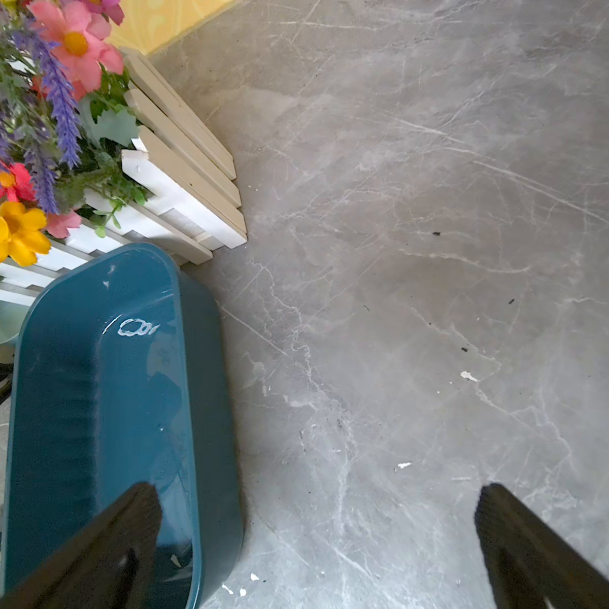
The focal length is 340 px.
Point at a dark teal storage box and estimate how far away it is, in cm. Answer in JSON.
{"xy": [120, 411], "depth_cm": 30.9}
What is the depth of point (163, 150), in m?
0.222
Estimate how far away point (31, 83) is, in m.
0.142
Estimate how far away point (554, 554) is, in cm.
6.8
